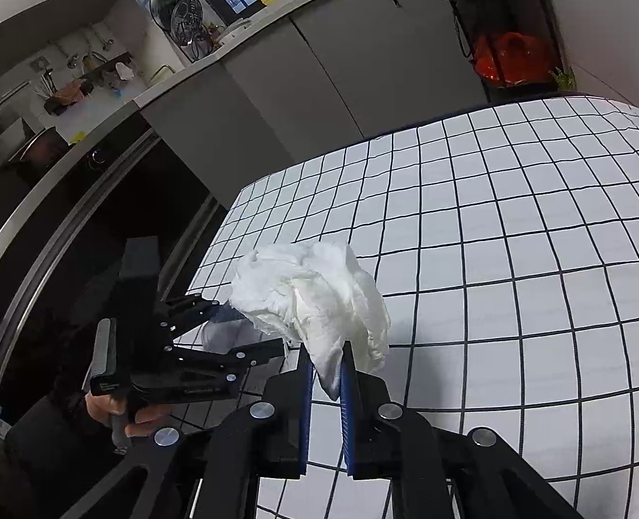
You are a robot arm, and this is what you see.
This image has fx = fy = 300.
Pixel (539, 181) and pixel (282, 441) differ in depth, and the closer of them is pixel (282, 441).
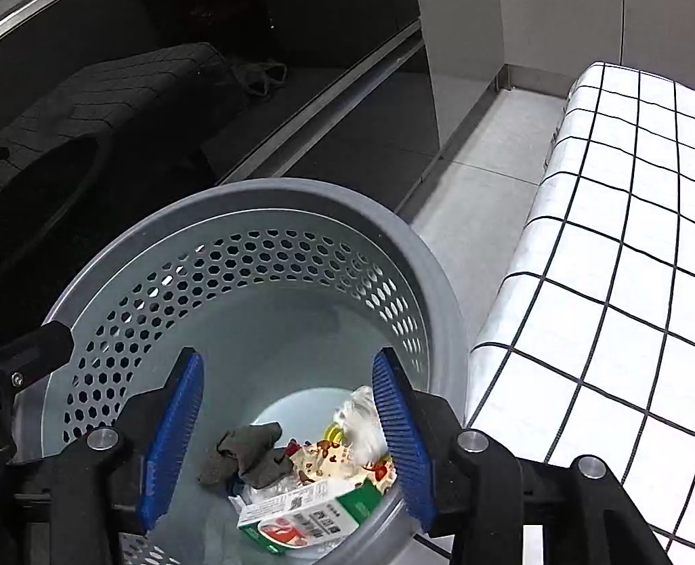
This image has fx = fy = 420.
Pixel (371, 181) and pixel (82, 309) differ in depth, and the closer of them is pixel (82, 309).
